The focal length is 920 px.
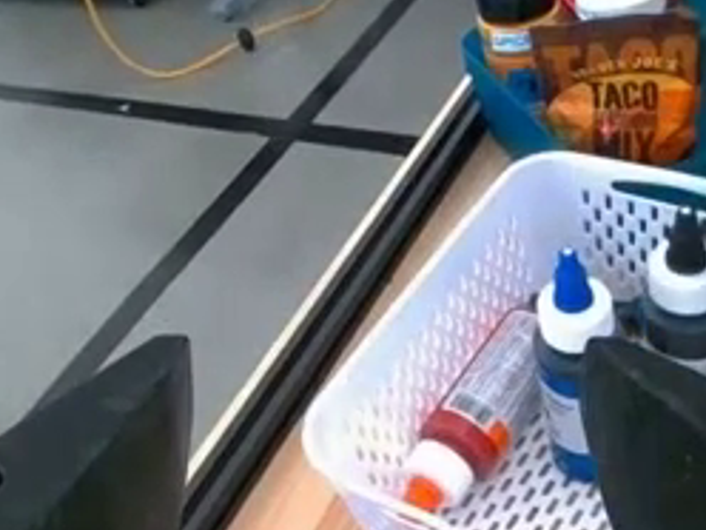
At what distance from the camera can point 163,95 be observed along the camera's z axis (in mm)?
2463

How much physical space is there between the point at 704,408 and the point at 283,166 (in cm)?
204.2

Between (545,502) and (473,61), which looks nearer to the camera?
(545,502)

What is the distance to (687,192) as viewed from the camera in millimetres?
390

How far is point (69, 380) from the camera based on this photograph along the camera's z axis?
1.756m

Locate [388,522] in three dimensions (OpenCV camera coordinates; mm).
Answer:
(13, 97, 353)

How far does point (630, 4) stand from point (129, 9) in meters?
2.671

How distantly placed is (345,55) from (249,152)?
41.9 centimetres

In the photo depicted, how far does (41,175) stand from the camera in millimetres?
2321

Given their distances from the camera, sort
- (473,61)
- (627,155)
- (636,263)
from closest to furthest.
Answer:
(636,263), (627,155), (473,61)

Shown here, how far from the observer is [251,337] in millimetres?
1728

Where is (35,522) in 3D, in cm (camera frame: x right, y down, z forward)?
(-2.2, 1.8, 6.4)

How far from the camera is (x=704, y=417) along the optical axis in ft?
0.274

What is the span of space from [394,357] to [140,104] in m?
2.201

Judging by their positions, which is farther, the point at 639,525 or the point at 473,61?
the point at 473,61

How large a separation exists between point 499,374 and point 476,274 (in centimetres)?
4.7

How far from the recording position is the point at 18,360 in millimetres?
1833

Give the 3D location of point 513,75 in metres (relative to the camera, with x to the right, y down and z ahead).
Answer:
(0.093, -0.110, 0.536)

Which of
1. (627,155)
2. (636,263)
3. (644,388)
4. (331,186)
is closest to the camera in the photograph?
(644,388)

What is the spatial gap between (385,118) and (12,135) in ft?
3.540

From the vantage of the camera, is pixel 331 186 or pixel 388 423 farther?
pixel 331 186

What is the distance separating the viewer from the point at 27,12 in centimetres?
310.7

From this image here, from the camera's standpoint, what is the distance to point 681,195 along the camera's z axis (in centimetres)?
39.5
